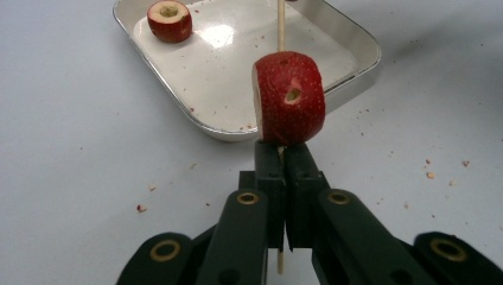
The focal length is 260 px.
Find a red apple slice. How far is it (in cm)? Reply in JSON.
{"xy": [169, 14], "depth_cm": 17.8}
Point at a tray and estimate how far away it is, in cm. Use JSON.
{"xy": [202, 67], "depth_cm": 17.4}
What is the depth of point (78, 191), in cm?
12.3
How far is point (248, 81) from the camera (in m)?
0.172
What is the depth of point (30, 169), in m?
0.127
